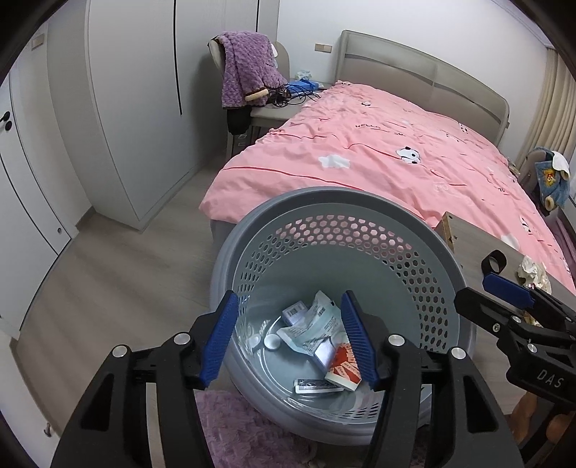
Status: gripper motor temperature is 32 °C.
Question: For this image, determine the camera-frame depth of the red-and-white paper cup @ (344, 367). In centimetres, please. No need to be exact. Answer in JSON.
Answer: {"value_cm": 28}

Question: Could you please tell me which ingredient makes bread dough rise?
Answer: Yeast

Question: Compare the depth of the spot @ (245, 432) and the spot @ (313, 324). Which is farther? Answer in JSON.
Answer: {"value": "spot @ (313, 324)"}

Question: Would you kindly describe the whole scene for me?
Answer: A round grey container with rows of holes around its sides holds a few small items, including a pale packet and a red and white object. Behind it is a bed with a pink cover, and a purple cloth hangs over a chair near the wall. Black and blue gripper parts reach in from the lower edge and the right side.

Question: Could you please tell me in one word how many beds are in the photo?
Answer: One

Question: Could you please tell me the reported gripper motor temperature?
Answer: 32 °C

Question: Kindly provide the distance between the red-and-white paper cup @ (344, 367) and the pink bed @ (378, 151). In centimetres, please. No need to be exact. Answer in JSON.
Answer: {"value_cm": 57}

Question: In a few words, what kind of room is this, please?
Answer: A bedroom

